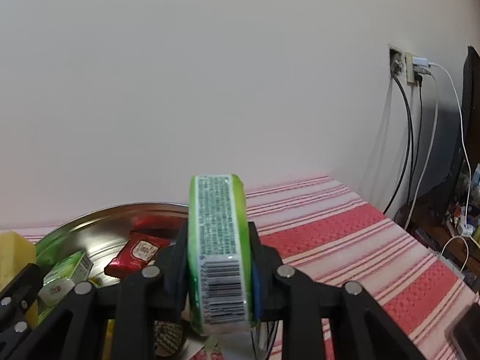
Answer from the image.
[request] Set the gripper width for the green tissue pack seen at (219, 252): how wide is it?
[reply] Approximately 0.028 m.
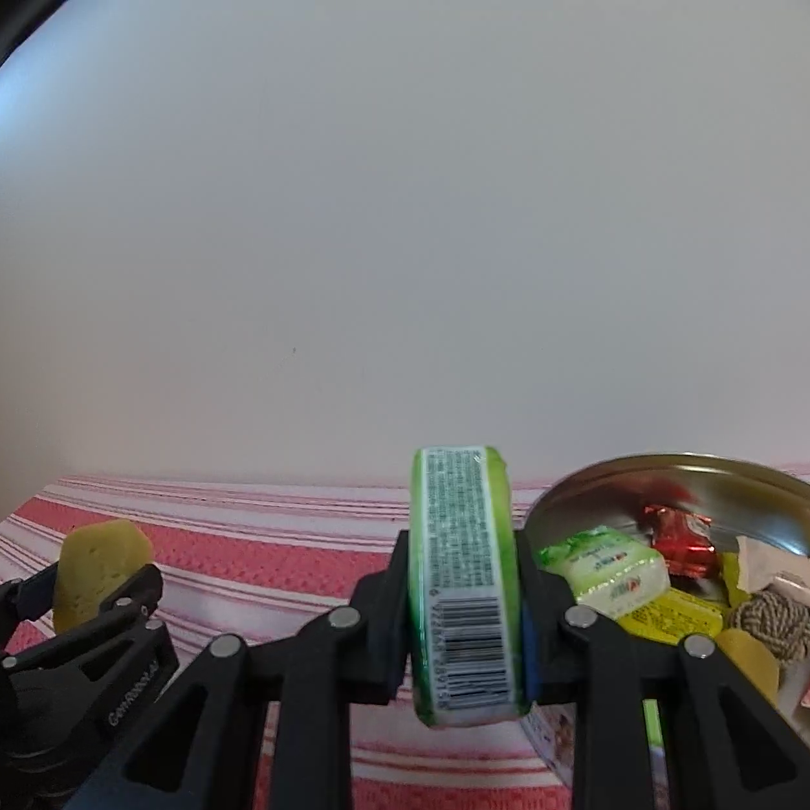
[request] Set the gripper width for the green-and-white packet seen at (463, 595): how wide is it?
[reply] Approximately 0.027 m.
